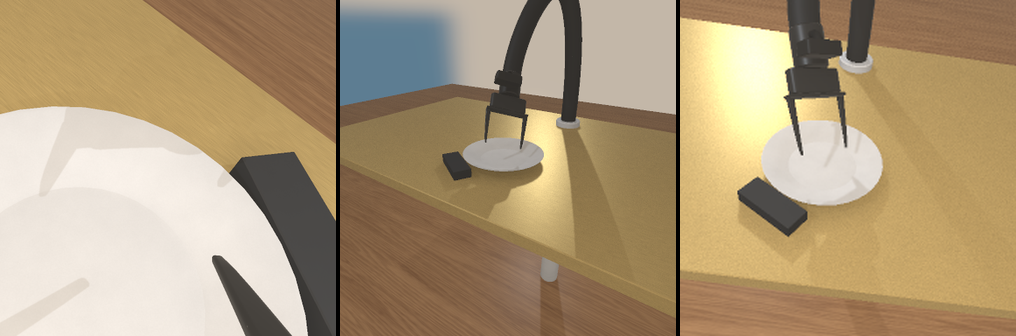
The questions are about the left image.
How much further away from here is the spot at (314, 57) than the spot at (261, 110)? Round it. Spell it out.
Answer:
seventy inches
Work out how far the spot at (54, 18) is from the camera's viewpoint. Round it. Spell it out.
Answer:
twelve inches
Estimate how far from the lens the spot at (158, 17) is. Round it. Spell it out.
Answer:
fourteen inches
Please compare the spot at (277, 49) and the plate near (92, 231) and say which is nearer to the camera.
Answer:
the plate near (92, 231)
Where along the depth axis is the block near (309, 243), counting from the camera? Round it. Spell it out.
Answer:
eight inches
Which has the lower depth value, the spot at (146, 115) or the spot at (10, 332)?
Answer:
the spot at (10, 332)
